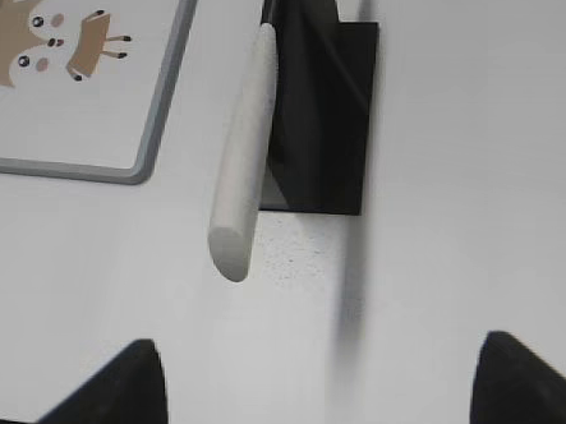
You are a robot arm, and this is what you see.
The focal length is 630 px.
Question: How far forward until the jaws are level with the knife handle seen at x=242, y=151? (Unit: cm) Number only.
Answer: 18.8

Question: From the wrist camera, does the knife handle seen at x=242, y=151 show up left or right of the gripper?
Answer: left

